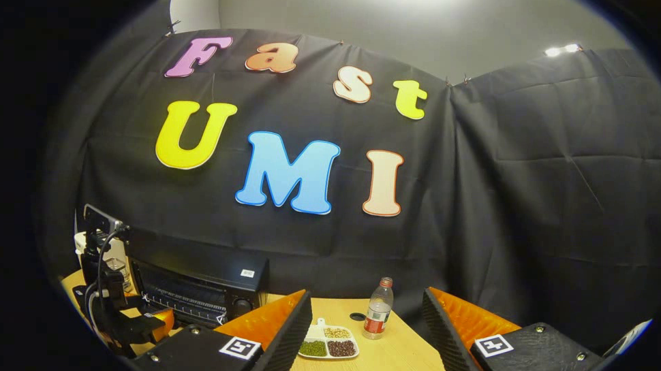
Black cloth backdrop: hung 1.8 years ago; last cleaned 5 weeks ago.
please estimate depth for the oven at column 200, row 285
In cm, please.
32.4 centimeters
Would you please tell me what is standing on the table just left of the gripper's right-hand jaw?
A clear plastic bottle
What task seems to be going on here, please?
Handling items on a table with a gripper
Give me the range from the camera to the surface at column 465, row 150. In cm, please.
104.0 centimeters
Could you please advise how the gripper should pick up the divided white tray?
Keep it level and lift it slowly so the contents of its compartments don't spill.
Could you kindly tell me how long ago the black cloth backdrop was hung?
1.8 years ago
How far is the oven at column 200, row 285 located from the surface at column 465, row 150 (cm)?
131.4 centimeters
